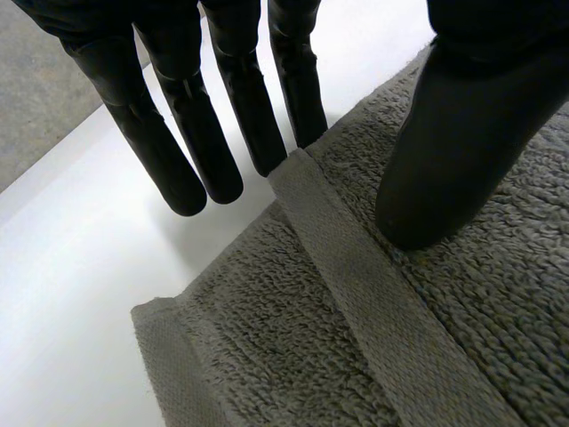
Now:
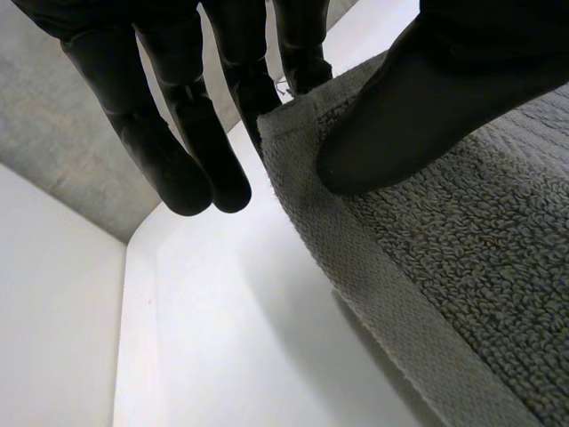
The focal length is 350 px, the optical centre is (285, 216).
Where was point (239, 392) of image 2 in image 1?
out of view
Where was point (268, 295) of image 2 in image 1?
[63, 334]
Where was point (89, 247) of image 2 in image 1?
out of view
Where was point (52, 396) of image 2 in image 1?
out of view
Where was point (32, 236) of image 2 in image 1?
out of view
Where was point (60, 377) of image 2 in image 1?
out of view
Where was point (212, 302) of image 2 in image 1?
out of view
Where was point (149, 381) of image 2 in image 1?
out of view
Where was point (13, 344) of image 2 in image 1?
out of view
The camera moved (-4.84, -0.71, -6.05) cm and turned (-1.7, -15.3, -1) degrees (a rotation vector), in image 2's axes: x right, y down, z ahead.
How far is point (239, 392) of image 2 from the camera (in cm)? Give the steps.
Match in image 1: out of view, so can't triangulate
Estimated depth ≈ 21.3 cm
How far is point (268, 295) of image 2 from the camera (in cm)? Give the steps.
Match in image 1: (63, 334)
Lens distortion: small
Without the rotation = (63, 334) rotated by (1.7, 15.3, 1) degrees = (177, 307)
Shift in x = 177 - 268 = -91 px
Pixels from centre = 177 - 285 = -108 px
Depth = (focal length * move right - pixels from centre * move ahead) / shift = (350 * (-4.84) - (-108) * (-6.05)) / (-91) = (-1694 - 653.4) / (-91) = -2347.4 / (-91) = 25.8 cm
